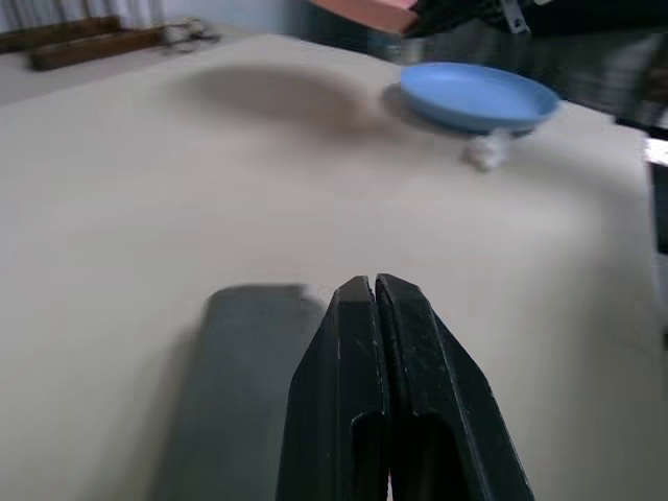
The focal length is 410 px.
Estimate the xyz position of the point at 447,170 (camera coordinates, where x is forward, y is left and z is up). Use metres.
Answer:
(0.386, -0.106, 0.075)

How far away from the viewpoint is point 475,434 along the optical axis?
5.7cm

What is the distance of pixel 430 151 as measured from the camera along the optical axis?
0.41m

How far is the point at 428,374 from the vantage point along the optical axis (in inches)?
2.46

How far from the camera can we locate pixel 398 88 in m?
0.56

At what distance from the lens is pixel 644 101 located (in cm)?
81.6

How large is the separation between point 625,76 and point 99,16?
990 millimetres

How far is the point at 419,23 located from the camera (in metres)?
0.33

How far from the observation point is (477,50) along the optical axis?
0.86 meters

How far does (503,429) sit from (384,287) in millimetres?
35

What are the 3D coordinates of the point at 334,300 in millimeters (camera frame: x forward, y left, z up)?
(84, 0, -10)

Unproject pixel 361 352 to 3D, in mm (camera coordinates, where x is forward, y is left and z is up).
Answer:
(67, -4, -16)

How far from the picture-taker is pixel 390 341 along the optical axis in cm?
6.9

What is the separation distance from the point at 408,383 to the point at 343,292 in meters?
0.03

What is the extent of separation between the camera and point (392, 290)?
3.27 inches
